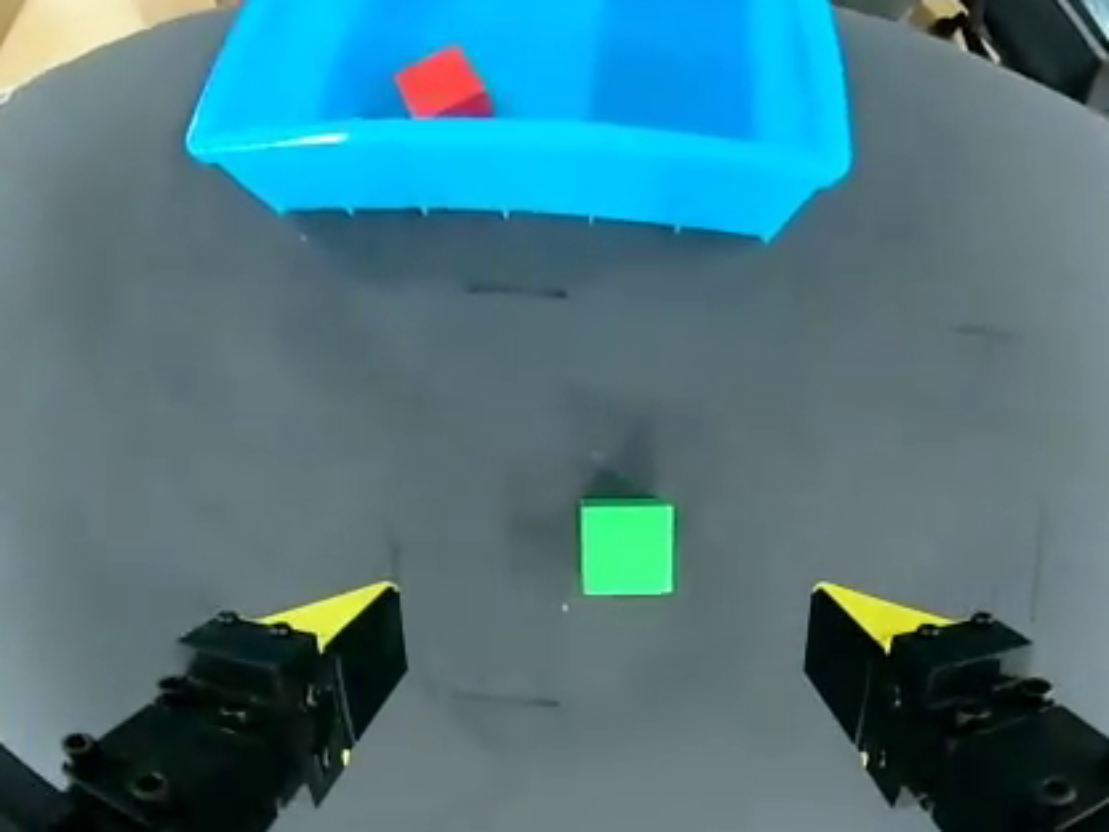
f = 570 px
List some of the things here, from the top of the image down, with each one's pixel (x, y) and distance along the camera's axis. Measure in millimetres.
1. red cube: [443, 84], 183 mm
2. green cube: [625, 545], 173 mm

